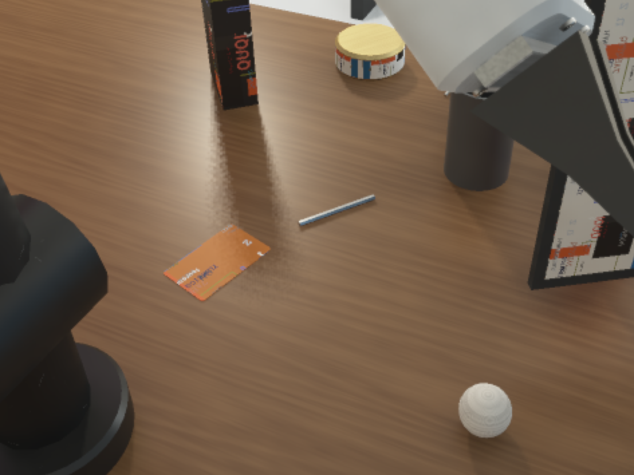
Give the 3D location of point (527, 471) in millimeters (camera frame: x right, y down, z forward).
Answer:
(149, 165, 581)

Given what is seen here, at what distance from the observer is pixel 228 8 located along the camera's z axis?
32.93 inches

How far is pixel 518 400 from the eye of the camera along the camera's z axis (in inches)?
24.58

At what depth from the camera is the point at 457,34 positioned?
0.684 ft

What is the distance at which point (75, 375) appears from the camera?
56.1 centimetres

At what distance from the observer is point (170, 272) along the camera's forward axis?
0.733 metres

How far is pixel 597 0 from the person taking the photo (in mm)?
446

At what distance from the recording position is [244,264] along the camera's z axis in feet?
2.422

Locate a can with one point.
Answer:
(369,51)

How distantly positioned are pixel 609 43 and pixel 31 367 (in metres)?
0.395

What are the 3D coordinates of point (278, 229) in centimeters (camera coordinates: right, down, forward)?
(-3.7, -0.8, 77.2)

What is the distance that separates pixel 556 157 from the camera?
0.230 meters

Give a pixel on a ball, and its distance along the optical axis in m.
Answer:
(485, 410), 0.578 m

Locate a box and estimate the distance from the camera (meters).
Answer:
[227, 15], 0.841 meters
